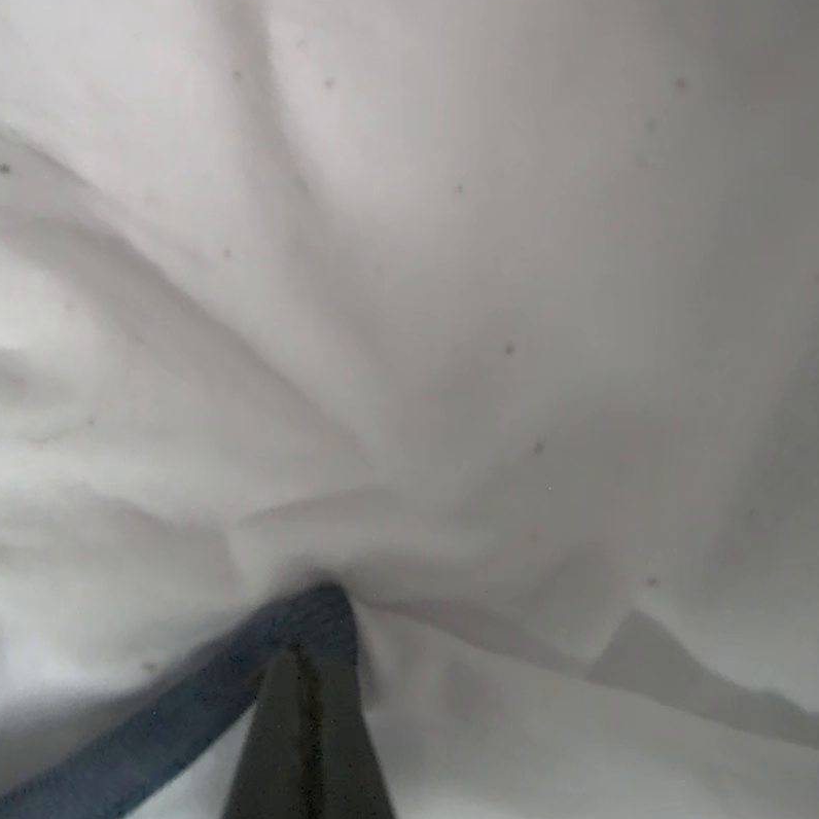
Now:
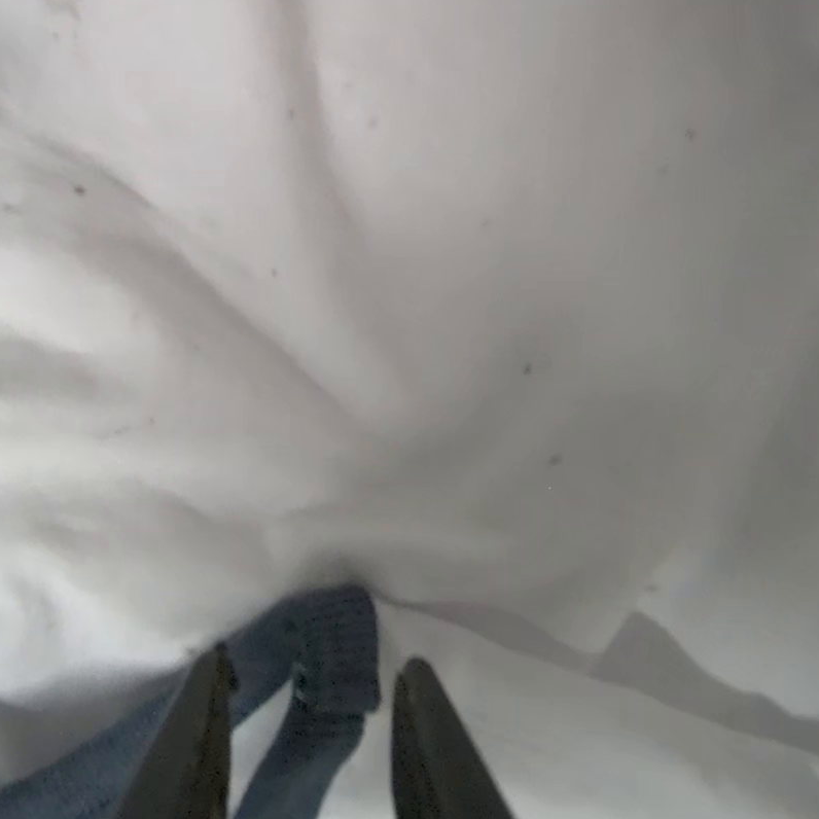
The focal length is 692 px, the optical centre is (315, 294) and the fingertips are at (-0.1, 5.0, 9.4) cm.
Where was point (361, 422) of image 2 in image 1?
[330, 414]
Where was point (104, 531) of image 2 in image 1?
[48, 545]
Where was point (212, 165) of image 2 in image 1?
[153, 135]
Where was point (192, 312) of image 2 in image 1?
[136, 299]
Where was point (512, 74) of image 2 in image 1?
[482, 27]
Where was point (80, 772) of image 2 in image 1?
[22, 813]
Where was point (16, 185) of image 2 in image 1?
out of view
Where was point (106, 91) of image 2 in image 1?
[32, 57]
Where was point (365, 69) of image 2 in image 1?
[320, 25]
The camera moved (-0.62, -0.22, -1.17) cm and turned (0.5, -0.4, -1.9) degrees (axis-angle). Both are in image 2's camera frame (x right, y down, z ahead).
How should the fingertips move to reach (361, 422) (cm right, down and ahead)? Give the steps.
In image 1: (330, 414)
Lens distortion: small
Corrected for the turn = (330, 414) rotated by (-0.5, 0.4, 1.9) degrees = (331, 421)
Shift in x = 331 - 361 = -30 px
Pixels from centre = 331 - 315 = 16 px
Depth = (focal length × move right - pixels from centre × move ahead) / shift = (692 × (-0.62) - 16 × (-1.17)) / (-30) = (-429.04 - (-18.72)) / (-30) = -410.32 / (-30) = 13.7 cm
Right of the camera = (x - centre x) × depth / focal length = (361 - 315) × 13.7 / 692 = 0.9 cm
Down from the camera = (y - centre y) × depth / focal length = (422 - 294) × 13.7 / 692 = 2.5 cm
From the fingertips = (right, down, depth) - fingertips = (0.9, 2.5, 13.7) - (-0.1, 5.0, 9.4) = (1.0, -2.5, 4.3) cm
Would the fingertips close on that exact spot? no
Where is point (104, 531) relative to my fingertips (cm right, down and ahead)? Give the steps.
In image 1: (48, 545)
Lens distortion: small
Corrected for the turn = (48, 545) rotated by (-0.5, 0.4, 1.9) degrees = (44, 542)
Shift in x = 44 - 104 = -60 px
Pixels from centre = 44 - 315 = -271 px
Depth = (focal length × move right - pixels from centre × move ahead) / shift = (692 × (-0.62) - (-271) × (-1.17)) / (-60) = (-429.04 - 317.07) / (-60) = -746.11 / (-60) = 12.4 cm
Right of the camera ≈ -3.8 cm
Down from the camera ≈ 4.0 cm
From the fingertips = (right, down, depth) - fingertips = (-3.8, 4.0, 12.4) - (-0.1, 5.0, 9.4) = (-3.7, -1.0, 3.0) cm
Would the fingertips close on that exact spot? no
